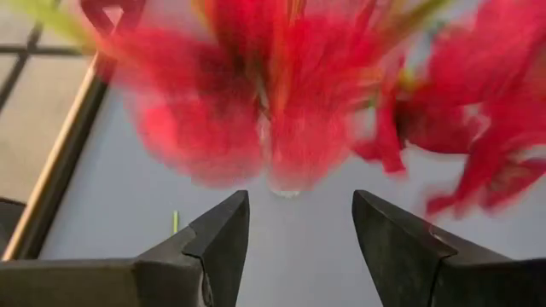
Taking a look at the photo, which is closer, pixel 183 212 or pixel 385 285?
pixel 385 285

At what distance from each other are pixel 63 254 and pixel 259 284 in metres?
0.24

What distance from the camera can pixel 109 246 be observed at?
1.097 feet

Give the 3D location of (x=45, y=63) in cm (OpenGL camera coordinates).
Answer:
(-125.3, 50.3, -148.7)

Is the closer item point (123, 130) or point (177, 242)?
point (177, 242)

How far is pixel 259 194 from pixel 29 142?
1.51 meters

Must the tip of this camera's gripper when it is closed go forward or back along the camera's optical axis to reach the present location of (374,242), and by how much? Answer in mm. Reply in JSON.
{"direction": "back", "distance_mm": 23}

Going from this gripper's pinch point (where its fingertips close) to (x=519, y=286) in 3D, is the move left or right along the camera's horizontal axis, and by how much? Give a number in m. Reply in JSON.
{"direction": "right", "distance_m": 0.026}

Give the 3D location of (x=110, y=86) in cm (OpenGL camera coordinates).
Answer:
(-25.6, 10.7, -42.4)

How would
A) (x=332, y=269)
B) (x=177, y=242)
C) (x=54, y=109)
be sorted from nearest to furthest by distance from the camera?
(x=177, y=242), (x=332, y=269), (x=54, y=109)

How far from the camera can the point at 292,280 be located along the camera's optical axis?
1.010 feet

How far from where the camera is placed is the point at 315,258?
0.32 meters

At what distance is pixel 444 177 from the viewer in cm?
34.0

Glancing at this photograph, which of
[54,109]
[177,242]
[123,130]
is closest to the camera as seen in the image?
[177,242]

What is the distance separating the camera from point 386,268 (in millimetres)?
80

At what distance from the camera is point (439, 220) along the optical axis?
0.32 metres

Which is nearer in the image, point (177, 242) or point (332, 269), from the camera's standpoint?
point (177, 242)

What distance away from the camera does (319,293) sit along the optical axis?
11.87 inches

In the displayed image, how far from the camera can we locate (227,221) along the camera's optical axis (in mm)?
77

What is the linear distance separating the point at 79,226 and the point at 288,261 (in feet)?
0.87

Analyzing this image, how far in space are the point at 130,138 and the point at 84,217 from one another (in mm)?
118

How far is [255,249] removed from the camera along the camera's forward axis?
32.3 centimetres

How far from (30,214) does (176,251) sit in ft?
1.31

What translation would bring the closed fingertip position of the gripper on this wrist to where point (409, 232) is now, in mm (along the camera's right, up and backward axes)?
(24, 0, 40)

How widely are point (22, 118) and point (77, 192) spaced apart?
143.3cm

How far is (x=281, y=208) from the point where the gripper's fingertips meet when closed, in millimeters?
234

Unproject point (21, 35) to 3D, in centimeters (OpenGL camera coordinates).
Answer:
(-146.2, 69.4, -157.6)
